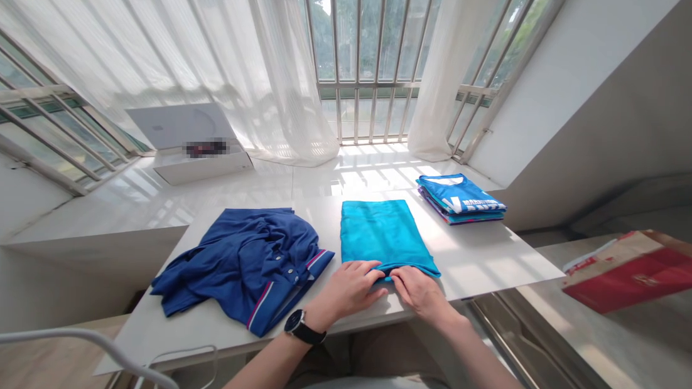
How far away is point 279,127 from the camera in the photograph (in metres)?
0.983

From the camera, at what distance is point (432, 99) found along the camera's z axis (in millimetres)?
937

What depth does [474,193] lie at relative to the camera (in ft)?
1.816

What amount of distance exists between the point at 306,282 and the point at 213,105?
1.110 m

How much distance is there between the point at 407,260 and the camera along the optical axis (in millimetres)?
452

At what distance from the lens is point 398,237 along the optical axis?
0.521 m

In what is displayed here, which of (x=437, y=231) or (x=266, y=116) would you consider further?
(x=266, y=116)

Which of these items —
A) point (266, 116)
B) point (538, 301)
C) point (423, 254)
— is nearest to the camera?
point (423, 254)

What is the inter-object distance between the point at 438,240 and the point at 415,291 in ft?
0.717

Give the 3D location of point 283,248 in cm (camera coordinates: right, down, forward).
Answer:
(-15.4, 17.6, 49.3)

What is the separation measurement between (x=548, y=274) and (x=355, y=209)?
511 mm

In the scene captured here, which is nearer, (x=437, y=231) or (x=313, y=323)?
(x=313, y=323)

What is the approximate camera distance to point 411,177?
0.916m

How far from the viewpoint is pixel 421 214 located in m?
0.612

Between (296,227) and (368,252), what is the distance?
0.684 ft

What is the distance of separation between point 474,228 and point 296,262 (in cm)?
50.1

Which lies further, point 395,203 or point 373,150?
point 373,150

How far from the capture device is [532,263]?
45.7cm

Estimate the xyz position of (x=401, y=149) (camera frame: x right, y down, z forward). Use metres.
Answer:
(0.357, -0.381, 1.205)

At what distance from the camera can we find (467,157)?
97.9cm

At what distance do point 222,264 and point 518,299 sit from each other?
3.122 feet

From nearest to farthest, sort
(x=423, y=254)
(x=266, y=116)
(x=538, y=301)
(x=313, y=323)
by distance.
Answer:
(x=313, y=323)
(x=423, y=254)
(x=538, y=301)
(x=266, y=116)

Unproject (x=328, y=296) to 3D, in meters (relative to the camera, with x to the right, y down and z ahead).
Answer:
(-0.030, 0.231, 0.340)
